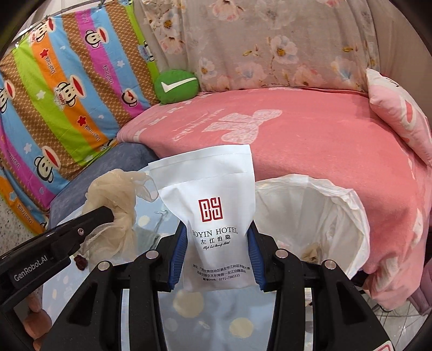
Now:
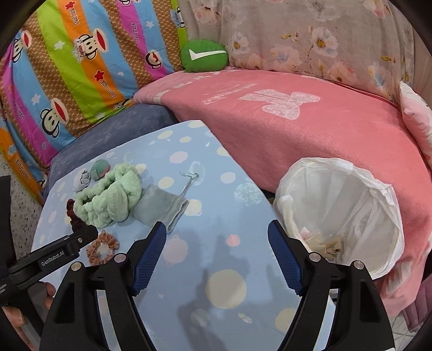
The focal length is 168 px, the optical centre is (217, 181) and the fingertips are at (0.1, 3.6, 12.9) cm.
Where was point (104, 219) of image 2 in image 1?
[100, 253]
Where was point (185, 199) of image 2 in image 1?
[157, 234]
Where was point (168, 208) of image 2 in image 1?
[144, 243]
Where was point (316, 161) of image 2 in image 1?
[269, 182]
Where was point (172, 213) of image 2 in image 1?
[147, 247]
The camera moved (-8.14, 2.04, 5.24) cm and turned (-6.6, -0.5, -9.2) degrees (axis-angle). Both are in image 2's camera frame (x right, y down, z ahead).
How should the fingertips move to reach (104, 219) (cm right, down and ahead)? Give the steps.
Match in image 1: (100, 253)
Lens distortion: too large to triangulate
Depth ≈ 25.6 cm
Right of the camera ≈ -21.0 cm
Down from the camera ≈ 7.1 cm
From the fingertips = (right, down, depth) - fingertips = (-21.0, 7.1, 25.6) - (0.1, 3.6, 12.9) = (-21.1, 3.5, 12.7) cm
Between the fingers? no
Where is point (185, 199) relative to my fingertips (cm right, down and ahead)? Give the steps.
Match in image 1: (157, 234)
Lens distortion: too large to triangulate
Depth ≈ 27.6 cm
Right of the camera ≈ -5.2 cm
Down from the camera ≈ 3.1 cm
From the fingertips = (right, down, depth) - fingertips = (-5.2, 3.1, 27.6) - (0.1, 3.6, 12.9) = (-5.3, -0.5, 14.7) cm
Between the fingers? no
